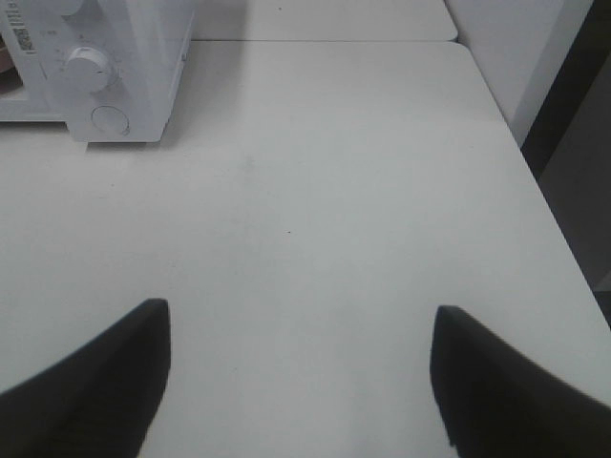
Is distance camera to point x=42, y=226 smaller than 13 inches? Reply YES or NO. NO
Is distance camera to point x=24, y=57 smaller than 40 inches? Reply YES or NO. YES
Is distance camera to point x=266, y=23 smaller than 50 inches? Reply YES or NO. YES
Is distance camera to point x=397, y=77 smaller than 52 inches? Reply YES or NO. YES
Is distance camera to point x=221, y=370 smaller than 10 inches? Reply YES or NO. NO
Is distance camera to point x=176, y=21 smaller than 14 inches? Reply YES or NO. NO
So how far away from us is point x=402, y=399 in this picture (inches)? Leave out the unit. 13.8
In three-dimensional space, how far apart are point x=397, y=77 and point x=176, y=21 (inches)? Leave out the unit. 11.0
